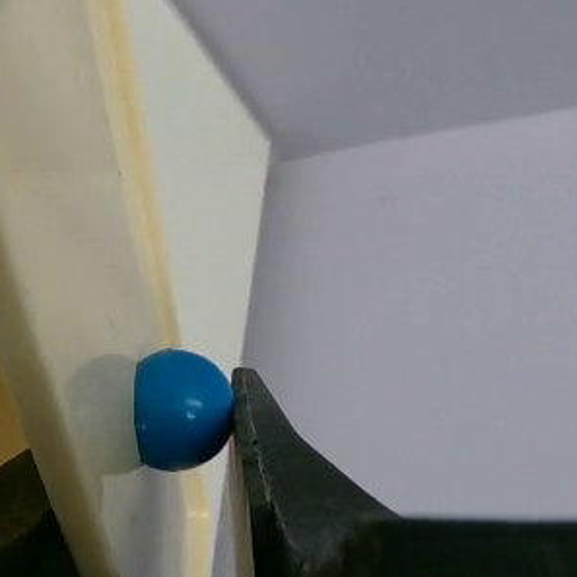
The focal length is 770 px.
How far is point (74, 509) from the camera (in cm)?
7.7
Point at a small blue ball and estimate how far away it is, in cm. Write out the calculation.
Pixel: (185, 401)
Opposite edges: (183, 350), (183, 469)
Size in pixels = 469 - 350 = 119 px
Actual size: about 1.9 cm
Depth = focal length * actual size / size in pixels = 770 * 1.9 / 119 = 12.3 cm
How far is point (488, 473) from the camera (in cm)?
54.0
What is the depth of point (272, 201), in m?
0.744
